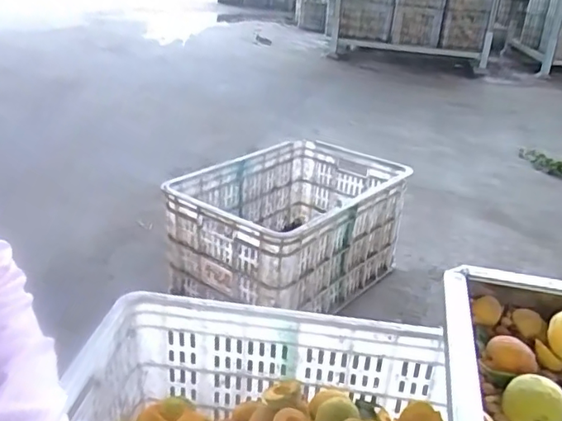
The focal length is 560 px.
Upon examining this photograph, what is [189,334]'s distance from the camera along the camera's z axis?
85.2 cm

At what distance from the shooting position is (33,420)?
0.258m

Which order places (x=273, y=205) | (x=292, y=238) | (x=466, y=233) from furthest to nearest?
1. (x=466, y=233)
2. (x=273, y=205)
3. (x=292, y=238)

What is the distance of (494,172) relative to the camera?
2.449 metres

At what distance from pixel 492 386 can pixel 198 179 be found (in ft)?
3.053

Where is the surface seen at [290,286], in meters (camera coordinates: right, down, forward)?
(0.019, 0.153, 1.114)

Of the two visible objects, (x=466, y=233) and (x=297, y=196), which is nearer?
(x=297, y=196)

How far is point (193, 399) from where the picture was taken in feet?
2.985

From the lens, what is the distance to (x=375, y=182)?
4.756 ft

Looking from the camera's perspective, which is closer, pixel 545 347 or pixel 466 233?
pixel 545 347

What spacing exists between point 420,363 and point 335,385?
138 mm

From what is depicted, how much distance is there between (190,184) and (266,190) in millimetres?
292

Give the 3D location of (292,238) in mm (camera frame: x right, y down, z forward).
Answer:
(21, 54, 1058)

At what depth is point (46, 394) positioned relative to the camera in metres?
0.275

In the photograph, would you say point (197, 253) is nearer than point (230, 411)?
No

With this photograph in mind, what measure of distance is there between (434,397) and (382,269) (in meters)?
0.647

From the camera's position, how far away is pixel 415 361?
0.816m

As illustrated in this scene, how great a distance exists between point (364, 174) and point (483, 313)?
0.958 metres

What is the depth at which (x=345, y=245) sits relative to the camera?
1.276m

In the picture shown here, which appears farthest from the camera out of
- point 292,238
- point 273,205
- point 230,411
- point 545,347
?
point 273,205

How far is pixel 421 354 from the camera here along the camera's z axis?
2.649ft

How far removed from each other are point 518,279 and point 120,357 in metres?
0.570

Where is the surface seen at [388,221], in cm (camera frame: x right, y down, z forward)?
(27.8, 2.9, 143.3)
